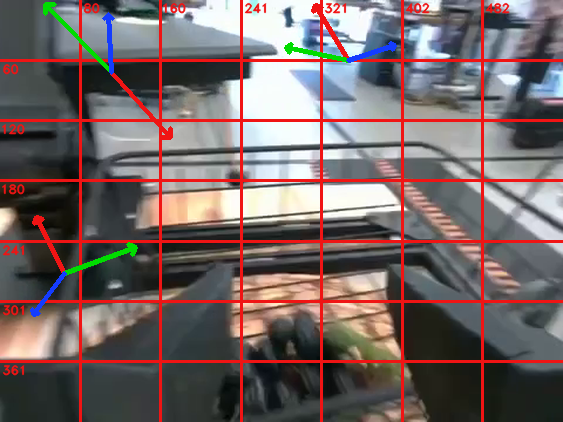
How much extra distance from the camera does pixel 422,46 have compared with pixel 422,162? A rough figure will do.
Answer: around 150 centimetres
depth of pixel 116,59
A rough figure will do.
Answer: around 56 centimetres
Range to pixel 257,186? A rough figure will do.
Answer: around 53 centimetres
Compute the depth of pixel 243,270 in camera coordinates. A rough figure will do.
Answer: around 36 centimetres
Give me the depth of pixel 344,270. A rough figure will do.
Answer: around 39 centimetres
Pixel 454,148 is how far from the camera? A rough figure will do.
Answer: around 305 centimetres
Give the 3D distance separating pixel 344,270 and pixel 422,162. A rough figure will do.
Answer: around 255 centimetres
